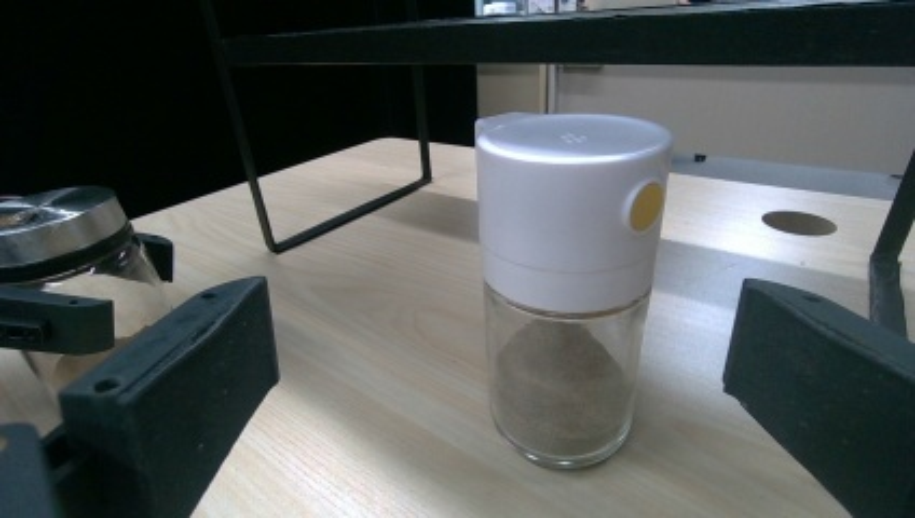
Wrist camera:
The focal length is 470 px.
Tip to tip, the shaker at pixel (572, 167) measures about 13.2 cm.
To grasp the shaker at pixel (572, 167), the gripper must open about 5.4 cm.
The shaker at pixel (572, 167) is at a depth of 12.5 cm.
In camera coordinates, the small yellow button has a depth of 13.4 cm.
